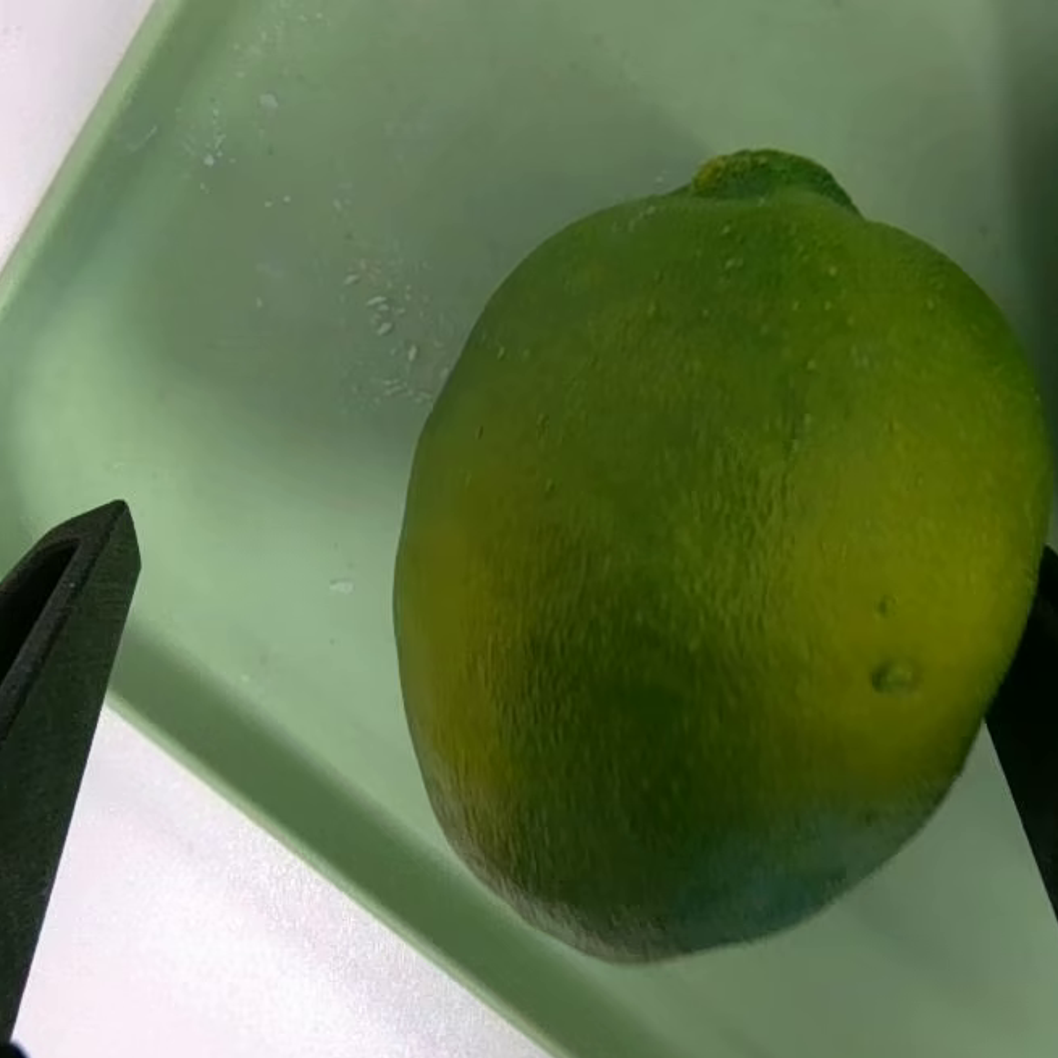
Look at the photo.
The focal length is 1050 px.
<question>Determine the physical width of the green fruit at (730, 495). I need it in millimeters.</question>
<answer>48mm</answer>
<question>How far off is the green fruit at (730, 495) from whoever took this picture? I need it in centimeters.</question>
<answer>7.1cm</answer>
